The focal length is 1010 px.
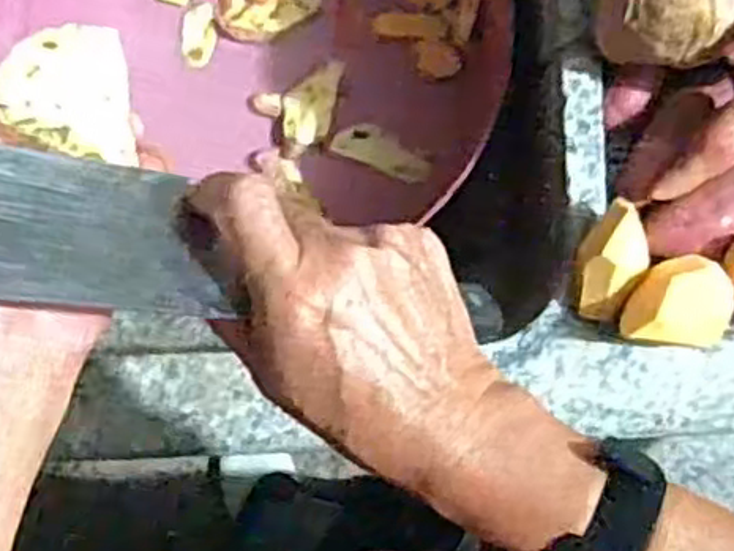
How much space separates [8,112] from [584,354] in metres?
0.349

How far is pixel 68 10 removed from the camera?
0.757m

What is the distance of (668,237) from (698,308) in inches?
2.07

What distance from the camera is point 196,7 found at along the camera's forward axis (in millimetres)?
781

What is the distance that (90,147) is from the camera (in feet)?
1.248

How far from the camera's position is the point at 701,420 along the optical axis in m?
0.599

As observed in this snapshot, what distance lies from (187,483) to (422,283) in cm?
27.8

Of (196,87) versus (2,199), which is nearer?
(2,199)

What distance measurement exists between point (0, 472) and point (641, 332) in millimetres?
339

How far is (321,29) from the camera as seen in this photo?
0.781 m

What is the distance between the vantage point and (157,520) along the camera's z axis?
23.06 inches

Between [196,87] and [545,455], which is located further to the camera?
[196,87]

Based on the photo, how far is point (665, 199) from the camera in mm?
571

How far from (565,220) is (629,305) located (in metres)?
0.072

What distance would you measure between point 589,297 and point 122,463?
0.283m

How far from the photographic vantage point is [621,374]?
592 millimetres

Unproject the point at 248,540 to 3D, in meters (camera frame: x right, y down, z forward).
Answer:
(-0.067, 0.155, 0.588)

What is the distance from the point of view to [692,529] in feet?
1.121

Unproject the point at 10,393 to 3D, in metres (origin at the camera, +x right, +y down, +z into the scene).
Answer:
(-0.118, 0.041, 0.348)

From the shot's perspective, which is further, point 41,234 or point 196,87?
point 196,87

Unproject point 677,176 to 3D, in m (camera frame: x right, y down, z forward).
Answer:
(0.178, -0.056, 0.566)
